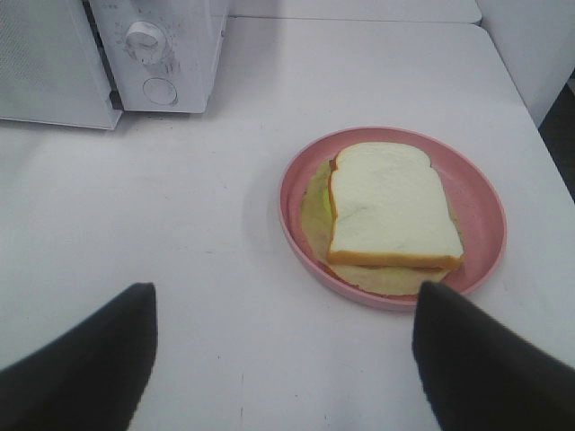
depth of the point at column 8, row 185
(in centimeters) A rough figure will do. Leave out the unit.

47

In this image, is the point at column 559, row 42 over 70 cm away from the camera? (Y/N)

N

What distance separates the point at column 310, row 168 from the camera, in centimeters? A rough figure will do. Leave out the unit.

47

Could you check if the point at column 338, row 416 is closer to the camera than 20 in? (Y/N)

Y

